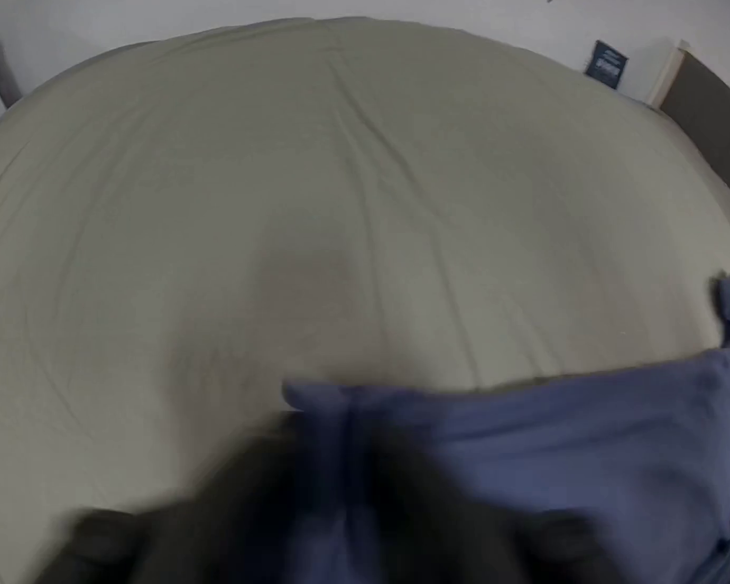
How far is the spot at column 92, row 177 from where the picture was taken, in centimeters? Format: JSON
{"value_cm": 16.2}
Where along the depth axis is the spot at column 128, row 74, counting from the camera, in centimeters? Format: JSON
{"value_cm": 27.3}
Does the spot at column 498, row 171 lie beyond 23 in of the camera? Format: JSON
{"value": false}
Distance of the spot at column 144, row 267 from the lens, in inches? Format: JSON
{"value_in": 5.4}
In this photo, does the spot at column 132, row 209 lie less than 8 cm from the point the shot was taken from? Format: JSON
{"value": false}
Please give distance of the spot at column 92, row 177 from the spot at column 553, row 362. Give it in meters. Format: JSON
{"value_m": 0.353}
